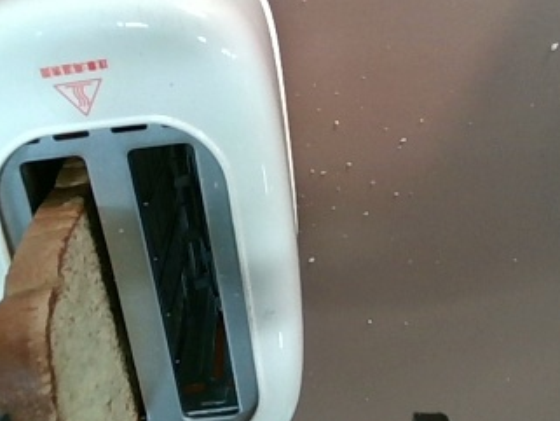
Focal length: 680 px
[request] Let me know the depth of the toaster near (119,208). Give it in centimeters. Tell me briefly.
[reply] The depth of the toaster near (119,208) is 26.0 cm.
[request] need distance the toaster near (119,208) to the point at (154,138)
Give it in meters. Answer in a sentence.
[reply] The segment joining the toaster near (119,208) and the point at (154,138) has a length of 0.032 m.
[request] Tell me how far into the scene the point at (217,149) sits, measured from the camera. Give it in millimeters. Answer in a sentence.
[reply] The point at (217,149) lies at roughly 244 mm from the camera.
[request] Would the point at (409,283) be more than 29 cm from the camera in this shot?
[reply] Yes
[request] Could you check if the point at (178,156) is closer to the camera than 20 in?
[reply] Yes
